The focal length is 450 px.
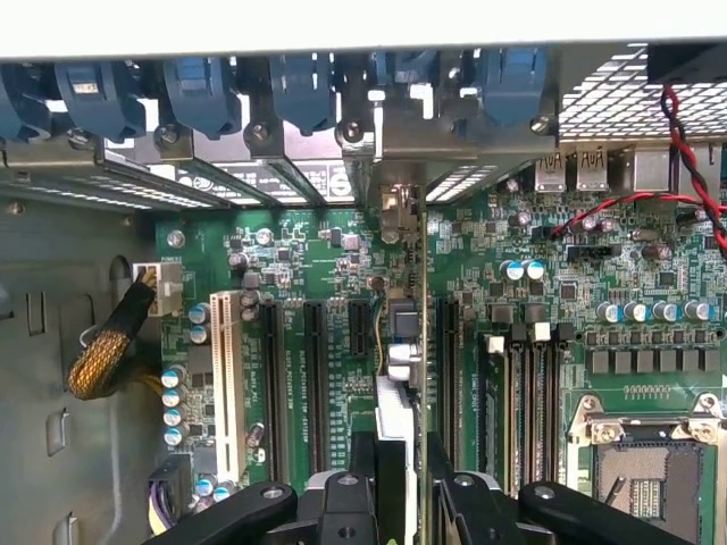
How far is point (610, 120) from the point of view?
14.8cm

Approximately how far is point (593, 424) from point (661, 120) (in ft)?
0.442

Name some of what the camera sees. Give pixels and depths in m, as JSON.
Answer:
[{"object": "large green motherboard", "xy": [546, 284], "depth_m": 0.207}, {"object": "gpu", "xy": [400, 341], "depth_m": 0.159}]

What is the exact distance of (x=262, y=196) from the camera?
176 millimetres

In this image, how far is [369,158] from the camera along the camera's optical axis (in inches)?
4.01

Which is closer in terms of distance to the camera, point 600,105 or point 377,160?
point 377,160

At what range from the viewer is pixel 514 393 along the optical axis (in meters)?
0.206

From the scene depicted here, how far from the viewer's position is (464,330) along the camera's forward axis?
209 mm

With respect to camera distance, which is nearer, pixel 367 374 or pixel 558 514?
pixel 558 514

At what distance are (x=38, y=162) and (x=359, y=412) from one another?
0.529ft

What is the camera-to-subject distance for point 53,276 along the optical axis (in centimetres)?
15.3

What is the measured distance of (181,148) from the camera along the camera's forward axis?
3.91 inches

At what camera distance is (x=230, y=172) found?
0.124m

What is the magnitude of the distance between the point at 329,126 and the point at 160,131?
3.7 centimetres

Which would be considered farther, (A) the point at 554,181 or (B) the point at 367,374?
(B) the point at 367,374

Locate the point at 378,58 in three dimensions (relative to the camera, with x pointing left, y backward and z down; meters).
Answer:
(-0.003, -0.092, -0.045)

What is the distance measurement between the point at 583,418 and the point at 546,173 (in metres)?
0.116

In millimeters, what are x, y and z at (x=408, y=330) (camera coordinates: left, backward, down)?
(-15, -150, 18)
